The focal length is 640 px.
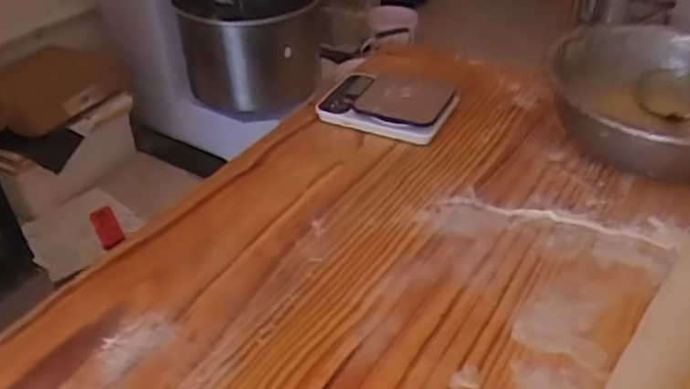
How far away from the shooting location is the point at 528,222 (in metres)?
0.697

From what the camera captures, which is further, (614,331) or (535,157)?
(535,157)

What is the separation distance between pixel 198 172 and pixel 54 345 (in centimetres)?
106.2

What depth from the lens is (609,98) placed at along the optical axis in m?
0.775

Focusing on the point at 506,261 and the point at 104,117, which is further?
the point at 104,117

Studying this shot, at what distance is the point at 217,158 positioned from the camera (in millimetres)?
1628

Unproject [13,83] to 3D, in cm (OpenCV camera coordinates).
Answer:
(-70.1, -23.5, 142.3)

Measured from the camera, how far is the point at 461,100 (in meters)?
0.799

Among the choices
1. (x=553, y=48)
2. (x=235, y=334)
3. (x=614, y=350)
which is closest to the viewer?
(x=614, y=350)

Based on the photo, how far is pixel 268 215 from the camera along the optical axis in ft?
2.495

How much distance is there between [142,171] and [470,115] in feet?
3.434

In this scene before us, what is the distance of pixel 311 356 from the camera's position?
1.968 feet

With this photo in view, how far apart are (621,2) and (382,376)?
3.420 ft

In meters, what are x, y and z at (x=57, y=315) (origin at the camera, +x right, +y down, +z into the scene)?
(-0.278, 0.117, 0.641)

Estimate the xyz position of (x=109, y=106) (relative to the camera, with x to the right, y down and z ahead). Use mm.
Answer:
(-541, -201, 1530)

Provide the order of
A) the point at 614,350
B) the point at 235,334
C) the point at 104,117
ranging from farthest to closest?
the point at 104,117, the point at 235,334, the point at 614,350

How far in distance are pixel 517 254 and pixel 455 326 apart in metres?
0.116

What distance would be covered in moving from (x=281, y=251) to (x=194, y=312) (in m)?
0.119

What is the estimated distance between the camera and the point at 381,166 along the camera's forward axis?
778 mm

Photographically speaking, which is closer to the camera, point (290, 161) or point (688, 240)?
point (688, 240)

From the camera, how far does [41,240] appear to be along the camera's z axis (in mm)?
1489

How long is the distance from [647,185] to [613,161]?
0.047 meters

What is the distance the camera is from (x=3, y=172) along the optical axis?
59.78 inches
